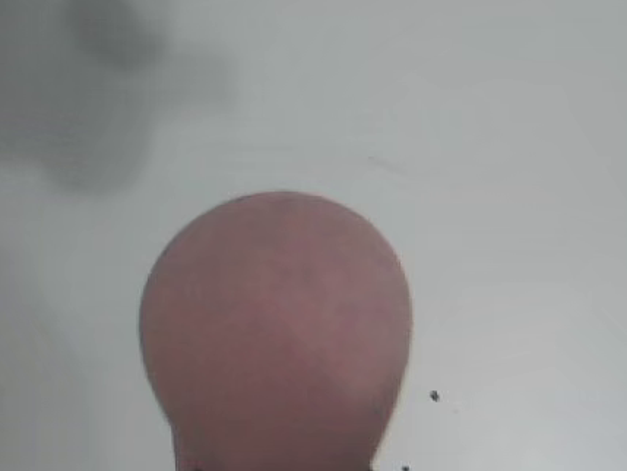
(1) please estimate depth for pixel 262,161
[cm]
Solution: 34.6 centimetres
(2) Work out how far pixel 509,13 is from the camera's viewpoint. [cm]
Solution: 34.7 centimetres
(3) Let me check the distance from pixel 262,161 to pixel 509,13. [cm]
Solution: 12.9 centimetres
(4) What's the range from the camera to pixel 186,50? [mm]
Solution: 346 millimetres
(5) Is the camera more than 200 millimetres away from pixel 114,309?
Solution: Yes
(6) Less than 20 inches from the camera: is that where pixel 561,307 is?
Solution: Yes
